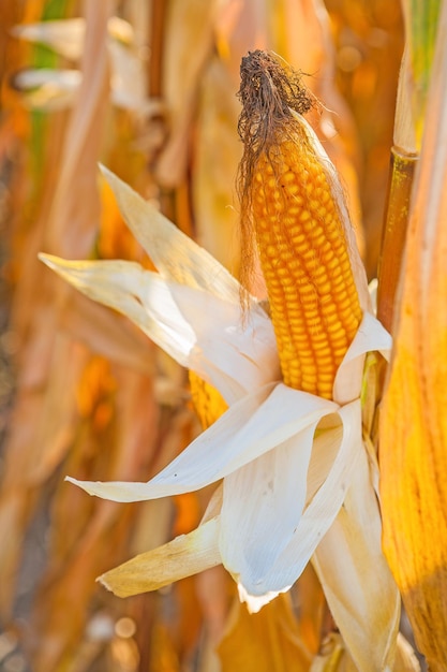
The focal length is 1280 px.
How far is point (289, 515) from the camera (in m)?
0.65
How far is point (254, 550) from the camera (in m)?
0.64
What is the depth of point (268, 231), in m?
0.64
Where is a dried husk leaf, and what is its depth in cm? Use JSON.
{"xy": [166, 563], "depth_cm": 65.7}
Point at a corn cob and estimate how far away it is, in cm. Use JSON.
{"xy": [294, 229], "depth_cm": 63.7}
